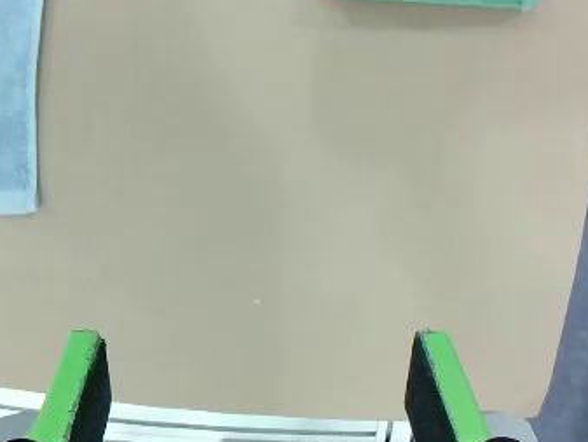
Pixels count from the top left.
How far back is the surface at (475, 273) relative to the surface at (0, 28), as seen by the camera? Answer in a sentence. The depth gap between the surface at (0, 28) and the farther surface at (475, 273) is 0.069 m.
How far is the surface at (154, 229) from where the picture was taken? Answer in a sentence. The camera is separated from the surface at (154, 229) by 0.486 m.
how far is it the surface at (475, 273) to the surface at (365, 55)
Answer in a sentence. The estimated distance from the surface at (365, 55) to the surface at (475, 273) is 0.199 m.
